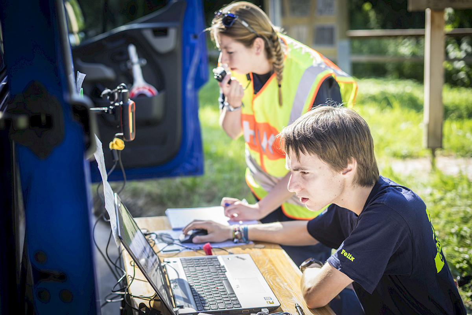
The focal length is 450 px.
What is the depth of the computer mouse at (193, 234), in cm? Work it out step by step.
Edge pixels: (179, 241), (206, 230)
True span ≈ 11.6 cm
Span in pixels = √((206 - 179)² + (241 - 230)²) = 29 px
Depth = focal length · true span / span in pixels = 450 · 11.6 / 29 = 180.0 cm
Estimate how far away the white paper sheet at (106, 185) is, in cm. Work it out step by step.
Edge pixels: (95, 135), (119, 245)
True span ≈ 28.2 cm
Span in pixels = √((119 - 95)² + (245 - 135)²) = 113 px
Depth = focal length · true span / span in pixels = 450 · 28.2 / 113 = 112.3 cm
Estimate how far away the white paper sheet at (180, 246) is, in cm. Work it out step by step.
Edge pixels: (154, 242), (252, 242)
True span ≈ 37.6 cm
Span in pixels = 252 - 154 = 98 px
Depth = focal length · true span / span in pixels = 450 · 37.6 / 98 = 172.7 cm
